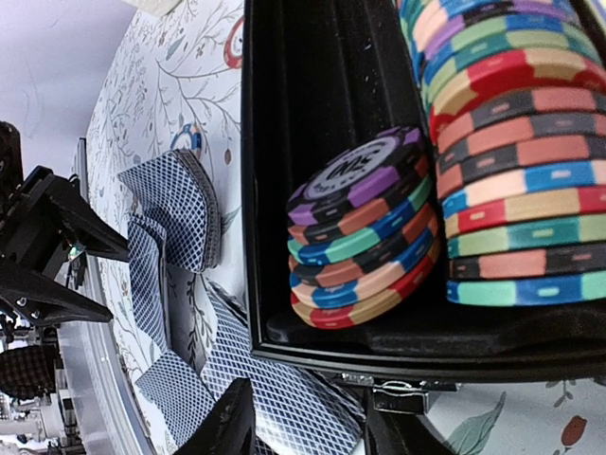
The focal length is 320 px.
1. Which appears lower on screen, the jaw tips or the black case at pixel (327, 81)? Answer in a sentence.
The jaw tips are lower in the 2D image.
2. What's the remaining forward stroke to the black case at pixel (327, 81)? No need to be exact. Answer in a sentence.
In the pointing direction, the distance still to close between the jaws and the black case at pixel (327, 81) is 2 in.
